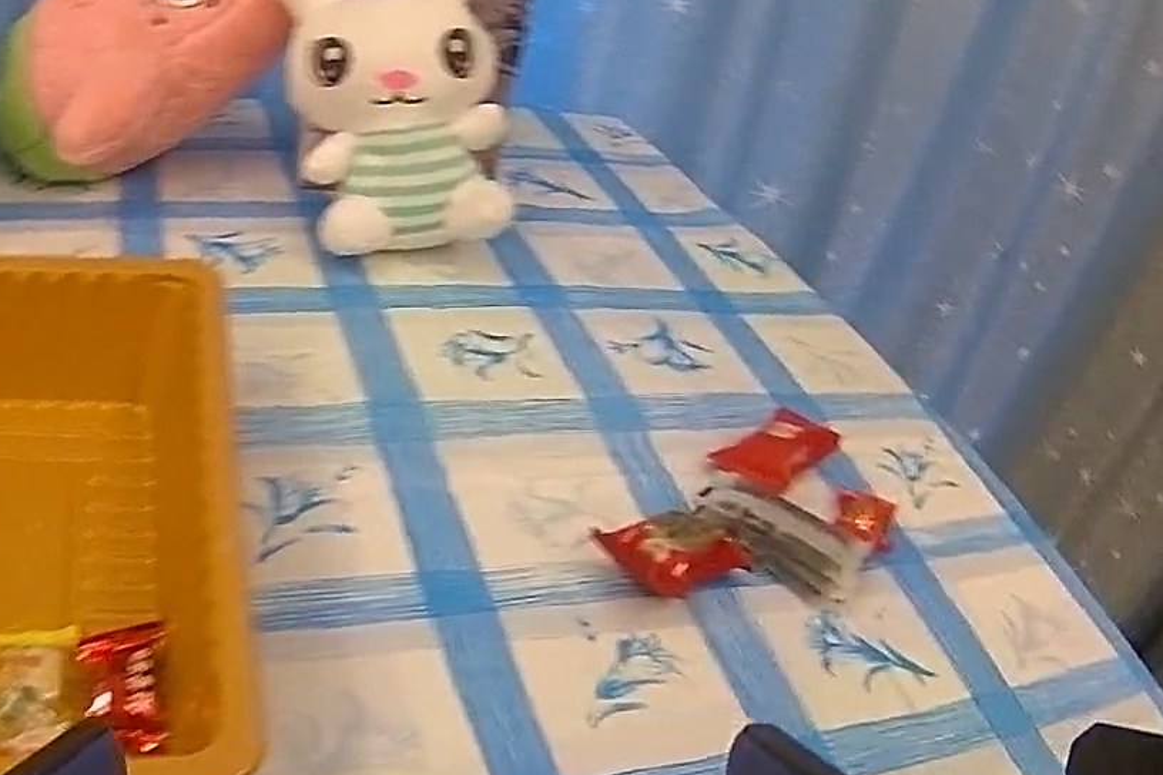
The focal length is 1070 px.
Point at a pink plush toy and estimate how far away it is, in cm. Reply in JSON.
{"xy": [119, 63], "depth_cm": 59.6}
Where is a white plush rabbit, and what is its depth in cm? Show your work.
Location: (396, 70)
Edge pixels: (297, 110), (490, 89)
Apparent size = sqrt((490 - 297)^2 + (110 - 89)^2) = 194 px
Actual size ≈ 11.5 cm
Distance from the camera = focal length * actual size / apparent size = 1070 * 11.5 / 194 = 63.4 cm
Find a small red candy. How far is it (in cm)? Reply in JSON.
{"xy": [127, 694], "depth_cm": 35.1}
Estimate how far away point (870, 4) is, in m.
0.834
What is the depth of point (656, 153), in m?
0.870
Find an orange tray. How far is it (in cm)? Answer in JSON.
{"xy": [32, 423], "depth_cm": 46.9}
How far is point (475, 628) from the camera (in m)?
0.432
